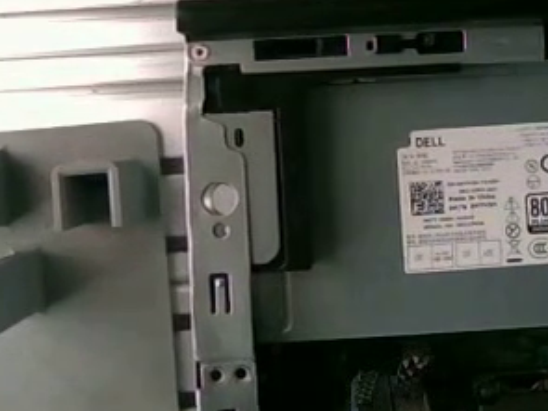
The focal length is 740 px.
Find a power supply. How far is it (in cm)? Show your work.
Location: (495, 201)
Opposite edges: (470, 66), (483, 330)
Size in pixels = sqrt((483 - 470)**2 + (330 - 66)**2) = 264 px
Real size ~ 7.9 cm
Distance = focal length * real size / size in pixels = 740 * 7.9 / 264 = 22.1 cm
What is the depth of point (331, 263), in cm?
21.9
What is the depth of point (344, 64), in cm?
21.2
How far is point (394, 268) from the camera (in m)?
0.220
